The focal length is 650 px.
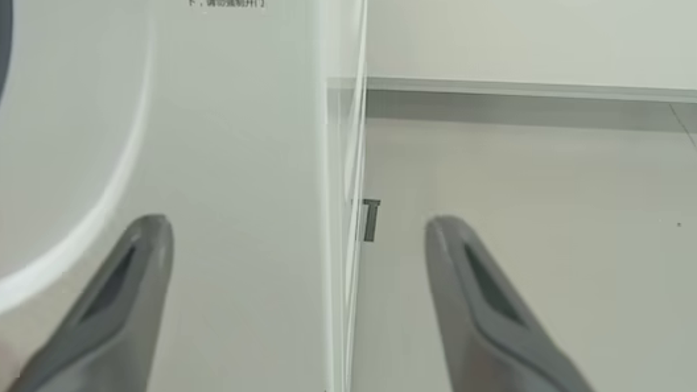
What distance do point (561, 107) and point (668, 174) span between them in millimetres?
184

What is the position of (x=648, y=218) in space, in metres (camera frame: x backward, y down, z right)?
(-0.789, 0.025, 0.342)

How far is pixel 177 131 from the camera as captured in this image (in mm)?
244

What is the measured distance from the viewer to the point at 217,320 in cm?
31.2

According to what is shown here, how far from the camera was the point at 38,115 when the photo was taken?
0.263m

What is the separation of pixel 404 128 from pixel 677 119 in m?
0.385

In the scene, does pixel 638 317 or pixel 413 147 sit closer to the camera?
pixel 638 317

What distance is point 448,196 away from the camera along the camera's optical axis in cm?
81.0

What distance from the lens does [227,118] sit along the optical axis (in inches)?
9.44

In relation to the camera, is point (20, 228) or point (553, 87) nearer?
point (20, 228)

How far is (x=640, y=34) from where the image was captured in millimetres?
833

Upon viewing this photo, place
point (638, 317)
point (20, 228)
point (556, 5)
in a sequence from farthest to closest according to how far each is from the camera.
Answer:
point (556, 5)
point (638, 317)
point (20, 228)

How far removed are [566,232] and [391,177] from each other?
8.38 inches

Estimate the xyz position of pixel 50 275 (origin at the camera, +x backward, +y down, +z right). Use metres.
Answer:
(-0.301, 0.038, -0.143)

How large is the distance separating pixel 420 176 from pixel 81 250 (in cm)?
59.3

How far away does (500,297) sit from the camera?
3.40 inches

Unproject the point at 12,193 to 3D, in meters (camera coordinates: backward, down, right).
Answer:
(-0.290, -0.001, -0.158)

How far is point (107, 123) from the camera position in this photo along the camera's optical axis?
0.857 feet

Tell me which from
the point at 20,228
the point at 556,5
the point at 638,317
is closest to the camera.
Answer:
the point at 20,228

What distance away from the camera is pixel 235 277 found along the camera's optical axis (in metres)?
0.292

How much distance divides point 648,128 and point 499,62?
238 mm
